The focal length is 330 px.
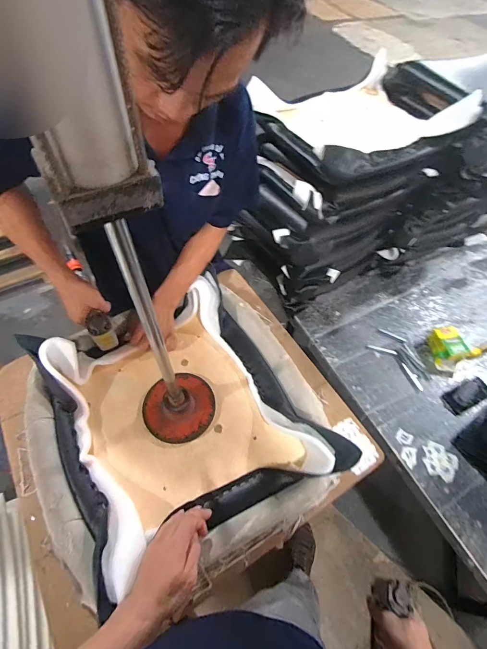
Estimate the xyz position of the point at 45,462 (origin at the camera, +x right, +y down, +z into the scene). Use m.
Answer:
(-0.363, 0.254, 0.611)

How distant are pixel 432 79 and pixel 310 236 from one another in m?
0.673

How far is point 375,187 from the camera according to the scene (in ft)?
3.167

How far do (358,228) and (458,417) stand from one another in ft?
2.225

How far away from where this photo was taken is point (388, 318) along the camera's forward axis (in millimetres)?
1267

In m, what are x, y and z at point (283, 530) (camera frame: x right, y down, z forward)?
(0.073, 0.380, 0.612)

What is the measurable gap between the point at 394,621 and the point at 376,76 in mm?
1476

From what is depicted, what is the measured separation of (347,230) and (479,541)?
933 millimetres

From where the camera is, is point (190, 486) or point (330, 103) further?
point (330, 103)

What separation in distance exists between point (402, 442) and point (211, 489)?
679 mm

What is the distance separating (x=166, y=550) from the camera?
0.482m

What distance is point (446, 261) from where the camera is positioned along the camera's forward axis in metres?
1.443

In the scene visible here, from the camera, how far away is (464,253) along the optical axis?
1.473 m

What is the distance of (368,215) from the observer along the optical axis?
3.465 feet

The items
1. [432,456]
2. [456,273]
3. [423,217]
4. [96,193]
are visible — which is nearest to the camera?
[96,193]

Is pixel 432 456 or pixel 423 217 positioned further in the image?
pixel 423 217

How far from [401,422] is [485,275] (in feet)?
2.706

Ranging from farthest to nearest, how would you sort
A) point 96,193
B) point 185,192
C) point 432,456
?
point 432,456 → point 185,192 → point 96,193

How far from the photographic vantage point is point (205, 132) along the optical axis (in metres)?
0.554

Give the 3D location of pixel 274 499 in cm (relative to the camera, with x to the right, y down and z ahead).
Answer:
(5.7, 31.7, 60.2)

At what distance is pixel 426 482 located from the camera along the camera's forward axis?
0.957 m

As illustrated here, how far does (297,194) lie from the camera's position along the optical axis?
3.081 ft

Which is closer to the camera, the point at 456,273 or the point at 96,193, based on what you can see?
the point at 96,193
